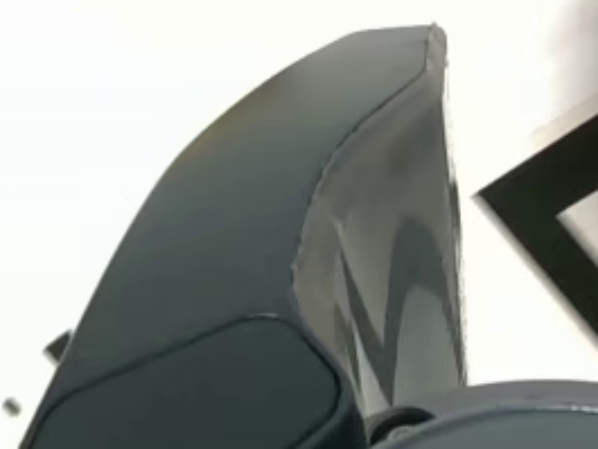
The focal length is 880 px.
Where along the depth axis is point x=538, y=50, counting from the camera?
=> 22.2 centimetres from the camera.
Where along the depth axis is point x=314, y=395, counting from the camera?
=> 7.0 centimetres from the camera.
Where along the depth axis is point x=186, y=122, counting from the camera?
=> 28.3 centimetres from the camera.
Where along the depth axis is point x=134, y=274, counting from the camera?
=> 8.5 centimetres from the camera.
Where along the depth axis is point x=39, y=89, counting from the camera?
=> 30.1 centimetres from the camera.
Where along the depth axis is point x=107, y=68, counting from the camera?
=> 28.5 centimetres from the camera.
